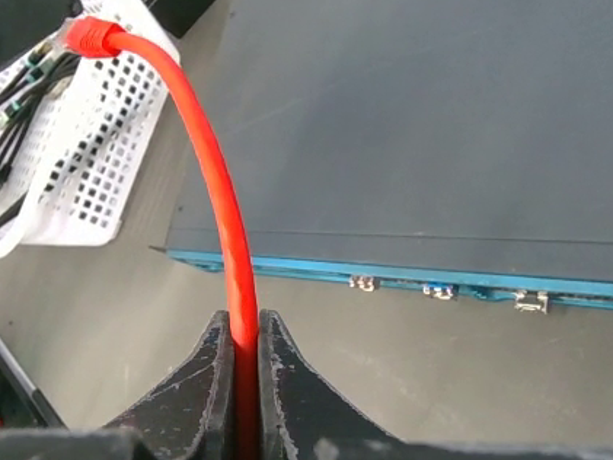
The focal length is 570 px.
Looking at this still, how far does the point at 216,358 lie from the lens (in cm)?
10.5

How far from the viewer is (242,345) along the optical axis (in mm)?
115

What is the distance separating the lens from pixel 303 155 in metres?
0.342

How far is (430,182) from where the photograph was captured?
0.285 meters

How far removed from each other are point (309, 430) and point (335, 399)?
15mm

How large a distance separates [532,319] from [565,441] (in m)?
0.056

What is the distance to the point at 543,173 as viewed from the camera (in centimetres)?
25.4

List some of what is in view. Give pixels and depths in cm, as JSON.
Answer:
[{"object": "switch", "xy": [484, 82], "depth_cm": 28.6}]

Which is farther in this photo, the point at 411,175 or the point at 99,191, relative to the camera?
the point at 99,191

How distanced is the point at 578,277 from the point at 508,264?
1.10 inches

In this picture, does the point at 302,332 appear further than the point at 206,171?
Yes

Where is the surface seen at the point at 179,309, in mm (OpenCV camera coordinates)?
(-96, 60, 426)

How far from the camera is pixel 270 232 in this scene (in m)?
0.337

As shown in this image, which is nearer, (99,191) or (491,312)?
(491,312)

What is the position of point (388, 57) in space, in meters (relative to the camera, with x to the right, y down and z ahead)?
(0.045, -0.097, 0.326)

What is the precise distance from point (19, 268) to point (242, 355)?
1.874ft

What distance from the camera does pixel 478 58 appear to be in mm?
292

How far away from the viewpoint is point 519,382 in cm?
27.3
